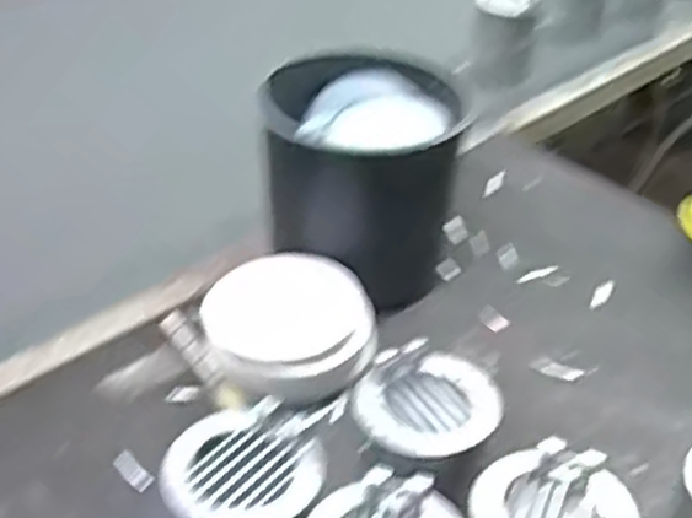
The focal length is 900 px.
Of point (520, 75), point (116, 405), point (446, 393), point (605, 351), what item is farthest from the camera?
point (520, 75)

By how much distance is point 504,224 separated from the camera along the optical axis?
3.041 ft

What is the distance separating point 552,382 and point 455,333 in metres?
0.093

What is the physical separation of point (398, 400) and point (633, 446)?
230mm

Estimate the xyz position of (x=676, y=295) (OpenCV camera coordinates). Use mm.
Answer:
(316, 35, 845)

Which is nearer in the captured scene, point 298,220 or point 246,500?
point 246,500

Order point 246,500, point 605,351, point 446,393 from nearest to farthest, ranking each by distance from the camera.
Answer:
point 246,500 < point 446,393 < point 605,351

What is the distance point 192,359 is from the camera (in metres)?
0.723

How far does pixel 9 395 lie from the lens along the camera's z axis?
702 mm

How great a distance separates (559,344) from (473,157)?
0.301m

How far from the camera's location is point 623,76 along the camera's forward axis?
1.248 m

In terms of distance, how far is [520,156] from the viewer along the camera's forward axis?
1.025 m

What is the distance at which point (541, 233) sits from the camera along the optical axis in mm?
914

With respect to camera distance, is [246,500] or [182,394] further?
[182,394]

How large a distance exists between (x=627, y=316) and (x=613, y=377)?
0.293 feet

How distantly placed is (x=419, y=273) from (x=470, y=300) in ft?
0.179

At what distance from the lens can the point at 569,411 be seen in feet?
2.333

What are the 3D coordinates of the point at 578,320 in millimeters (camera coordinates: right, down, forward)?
(211, 56, 809)

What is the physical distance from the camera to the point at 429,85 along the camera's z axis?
83.7 centimetres

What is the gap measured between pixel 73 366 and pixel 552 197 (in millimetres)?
524

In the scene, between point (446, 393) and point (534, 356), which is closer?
point (446, 393)

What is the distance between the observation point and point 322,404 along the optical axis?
2.269ft

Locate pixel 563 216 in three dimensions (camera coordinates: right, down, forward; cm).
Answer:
(22.9, -4.5, 93.7)
